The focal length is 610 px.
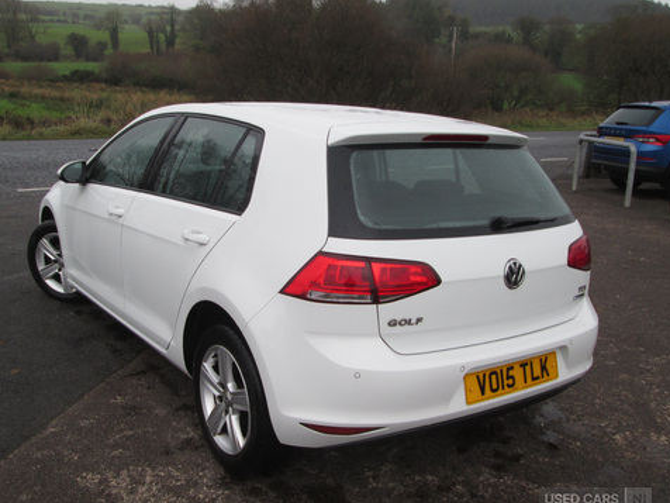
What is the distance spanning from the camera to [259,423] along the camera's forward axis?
8.19ft

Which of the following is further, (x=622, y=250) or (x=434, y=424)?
(x=622, y=250)

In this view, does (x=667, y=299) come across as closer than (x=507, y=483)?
No

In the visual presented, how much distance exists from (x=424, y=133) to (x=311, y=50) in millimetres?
16641

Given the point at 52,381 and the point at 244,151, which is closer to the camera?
the point at 244,151

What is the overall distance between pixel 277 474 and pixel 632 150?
884cm

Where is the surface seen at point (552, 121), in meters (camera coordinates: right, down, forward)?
(11.69, -6.97, 33.46)

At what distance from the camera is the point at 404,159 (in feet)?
8.52

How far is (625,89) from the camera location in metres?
32.8

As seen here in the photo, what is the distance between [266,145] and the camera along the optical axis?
8.98 ft

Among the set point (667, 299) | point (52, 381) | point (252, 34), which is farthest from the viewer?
point (252, 34)

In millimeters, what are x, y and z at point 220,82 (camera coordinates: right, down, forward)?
(-3623, -5324, 19153)

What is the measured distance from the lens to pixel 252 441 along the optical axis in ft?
8.31

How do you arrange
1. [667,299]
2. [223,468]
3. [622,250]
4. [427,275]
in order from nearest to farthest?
1. [427,275]
2. [223,468]
3. [667,299]
4. [622,250]

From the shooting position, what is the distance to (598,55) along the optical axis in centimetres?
3329

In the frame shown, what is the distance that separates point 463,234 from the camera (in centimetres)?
250

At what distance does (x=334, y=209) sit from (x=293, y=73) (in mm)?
17003

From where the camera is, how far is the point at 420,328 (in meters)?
2.38

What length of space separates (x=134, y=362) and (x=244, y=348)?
1659 millimetres

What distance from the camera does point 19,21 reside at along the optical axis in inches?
2925

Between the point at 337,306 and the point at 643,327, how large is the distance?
11.5 feet

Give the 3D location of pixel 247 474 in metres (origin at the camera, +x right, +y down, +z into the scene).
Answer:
(-0.39, 0.98, 2.66)

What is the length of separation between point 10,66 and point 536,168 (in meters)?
69.1
